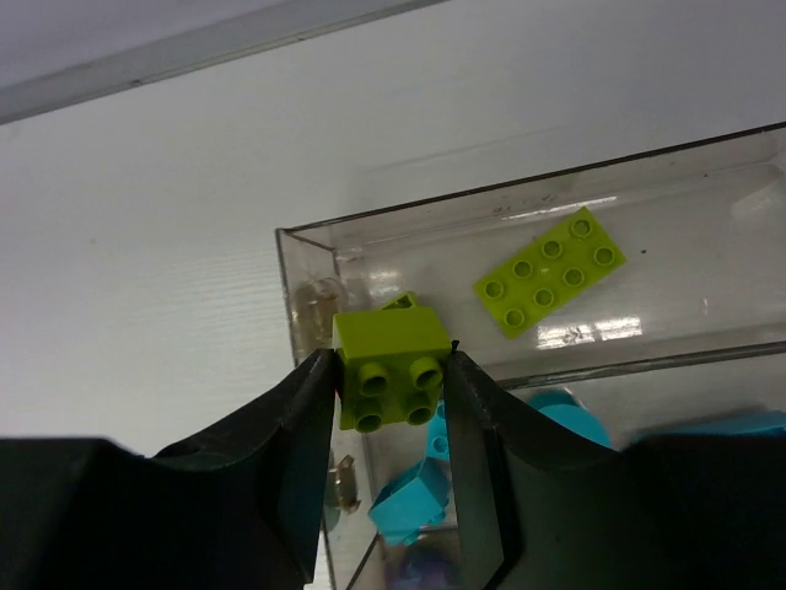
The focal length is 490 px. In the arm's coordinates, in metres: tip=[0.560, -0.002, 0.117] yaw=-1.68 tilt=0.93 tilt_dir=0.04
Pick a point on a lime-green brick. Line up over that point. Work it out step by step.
Lime-green brick: pixel (394, 350)
Spot straight below the gripper: (388, 360)
Gap right in the picture ≈ 0.006 m
Gap up in the picture ≈ 0.004 m
Picture right, in the arm's axes = (cos(yaw), sin(yaw)) = (cos(-1.68), sin(-1.68)) = (-0.109, -0.994)
Picture up, in the arm's axes = (-sin(yaw), cos(yaw)) = (0.994, -0.109)
Move = gap right × picture right + gap up × picture up = 0.006 × (-0.109, -0.994) + 0.004 × (0.994, -0.109) = (0.003, -0.006) m
Target = tip + move = (0.560, -0.002) + (0.003, -0.006) = (0.563, -0.008) m
Length of the move = √(0.003² + (-0.006)²) = 0.007 m
Lined up to begin with (within 0.02 m)? 0.007 < 0.02, so yes
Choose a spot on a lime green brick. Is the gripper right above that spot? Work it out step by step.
Lime green brick: pixel (574, 255)
Spot straight below the gripper: (388, 360)
Gap right in the picture ≈ 0.068 m
Gap up in the picture ≈ 0.042 m
Picture right, in the arm's axes = (cos(yaw), sin(yaw)) = (cos(-1.68), sin(-1.68)) = (-0.109, -0.994)
Picture up, in the arm's axes = (-sin(yaw), cos(yaw)) = (0.994, -0.109)
Move = gap right × picture right + gap up × picture up = 0.068 × (-0.109, -0.994) + 0.042 × (0.994, -0.109) = (0.034, -0.072) m
Target = tip + move = (0.560, -0.002) + (0.034, -0.072) = (0.594, -0.074) m
Length of the move = √(0.034² + (-0.072)²) = 0.080 m
Lined up (within 0.02 m)? 0.080 ≥ 0.02, so no
